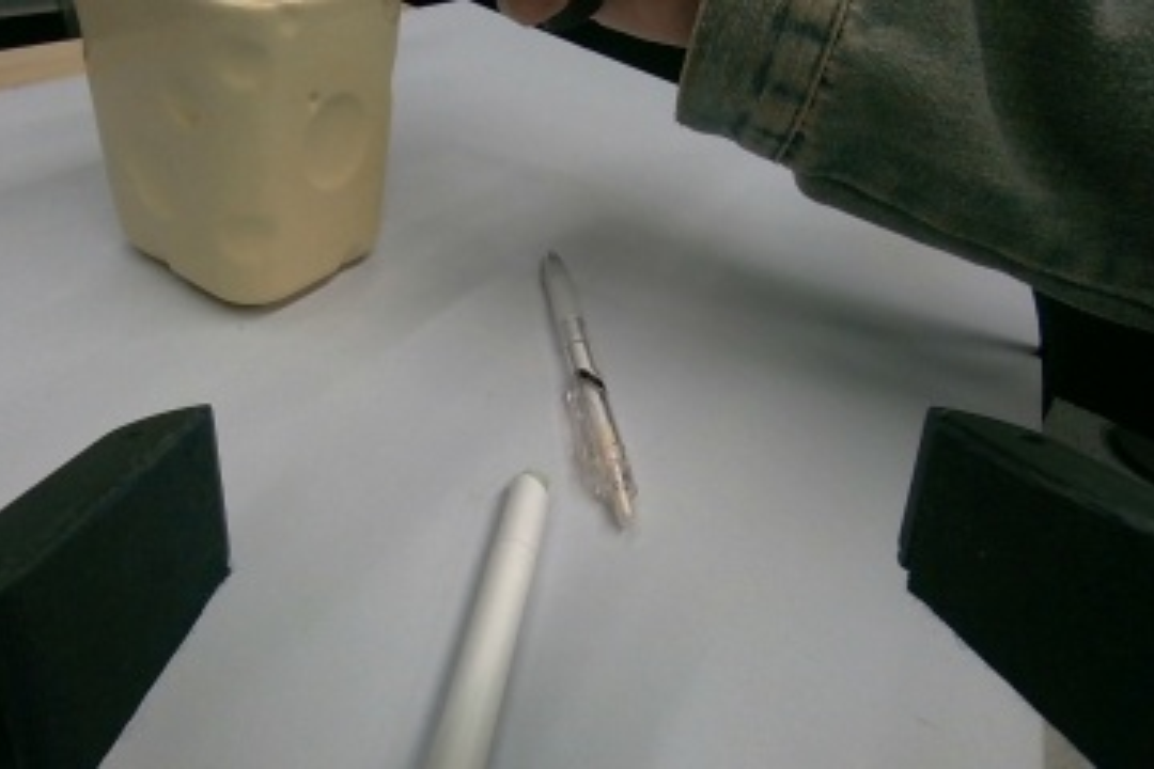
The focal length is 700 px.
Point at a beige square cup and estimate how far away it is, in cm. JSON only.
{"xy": [238, 84], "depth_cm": 20.1}
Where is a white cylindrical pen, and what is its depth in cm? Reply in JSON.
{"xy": [479, 709], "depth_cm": 16.6}
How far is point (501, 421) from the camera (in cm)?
25.1
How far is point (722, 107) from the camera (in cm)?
25.3
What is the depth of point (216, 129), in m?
0.210
